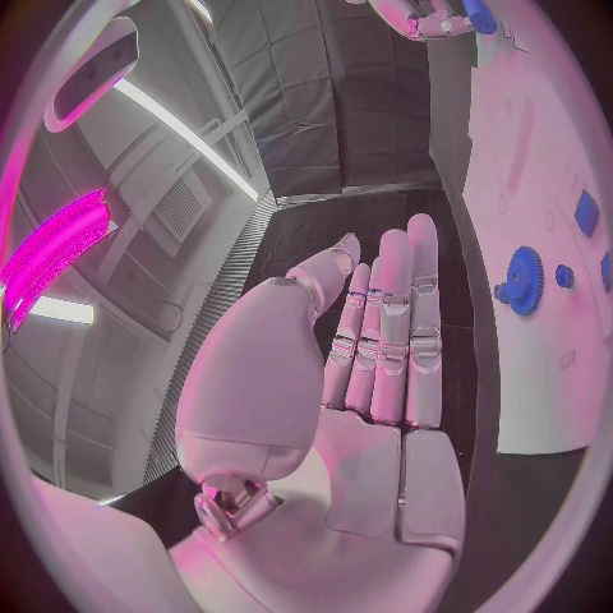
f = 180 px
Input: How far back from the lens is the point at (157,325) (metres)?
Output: approximately 1.347 metres
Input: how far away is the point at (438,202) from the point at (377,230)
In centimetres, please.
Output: approximately 46.3 centimetres
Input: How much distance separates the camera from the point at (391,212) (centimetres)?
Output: approximately 95.1 centimetres
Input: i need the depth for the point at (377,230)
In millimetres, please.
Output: approximately 934 millimetres
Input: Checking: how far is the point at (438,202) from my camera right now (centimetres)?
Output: approximately 84.6 centimetres
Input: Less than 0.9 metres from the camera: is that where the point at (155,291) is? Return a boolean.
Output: false
